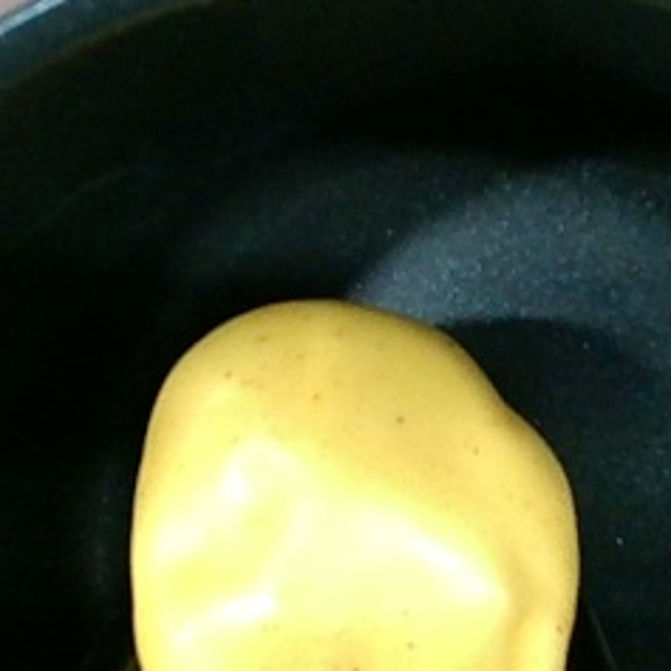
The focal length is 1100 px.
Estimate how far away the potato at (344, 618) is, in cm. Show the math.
Physical span ~ 5.3 cm
Edge pixels: (134, 618), (576, 618)
Span in pixels = 576 - 134 = 442 px
Distance from the camera = focal length * physical span / span in pixels = 1100 * 5.3 / 442 = 13.2 cm
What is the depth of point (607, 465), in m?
0.173
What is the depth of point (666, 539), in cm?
17.1
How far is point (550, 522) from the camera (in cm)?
13.3
